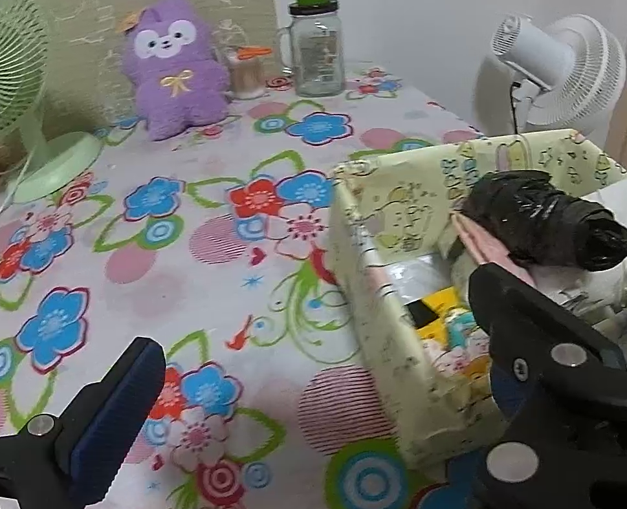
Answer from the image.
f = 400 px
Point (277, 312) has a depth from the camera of 28cm.
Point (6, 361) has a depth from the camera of 26cm.
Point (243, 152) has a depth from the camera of 46cm.
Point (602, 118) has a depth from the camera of 56cm.
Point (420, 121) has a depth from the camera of 47cm.
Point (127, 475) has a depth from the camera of 20cm.
